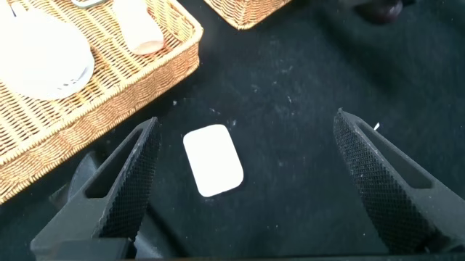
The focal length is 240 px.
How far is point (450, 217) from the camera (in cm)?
6.7
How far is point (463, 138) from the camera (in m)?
0.393
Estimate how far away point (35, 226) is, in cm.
25.4
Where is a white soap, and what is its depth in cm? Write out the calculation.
Position in the image: (211, 151)
Edge pixels: (203, 128), (224, 191)
Span in the image = √((224 − 203)² + (191 − 128)²) = 66 px
Actual span ≈ 8.4 cm
Depth = focal length × actual span ÷ span in the image = 240 × 8.4 ÷ 66 = 30.5 cm
